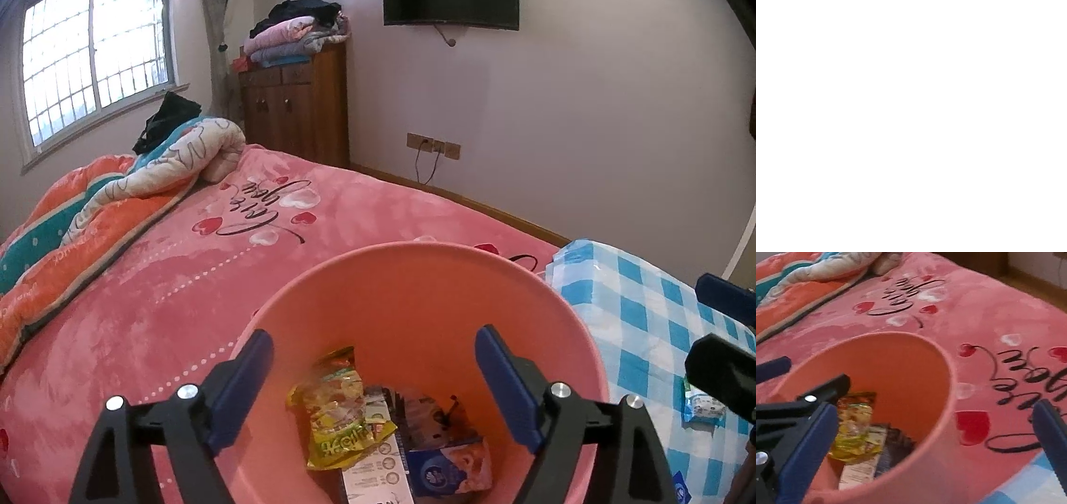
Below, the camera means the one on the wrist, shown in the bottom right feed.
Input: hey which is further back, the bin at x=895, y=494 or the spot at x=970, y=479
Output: the spot at x=970, y=479
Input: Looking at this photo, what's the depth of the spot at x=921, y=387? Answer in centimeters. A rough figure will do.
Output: Roughly 31 cm from the viewpoint.
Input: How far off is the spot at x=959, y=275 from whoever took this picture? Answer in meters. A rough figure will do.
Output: Depth: 0.89 m.
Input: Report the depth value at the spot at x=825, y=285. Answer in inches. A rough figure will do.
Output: It's 39 in away.
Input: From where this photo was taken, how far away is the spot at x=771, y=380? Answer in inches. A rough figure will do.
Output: Looks like 28 in.
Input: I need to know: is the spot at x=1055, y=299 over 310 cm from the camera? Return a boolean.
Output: False
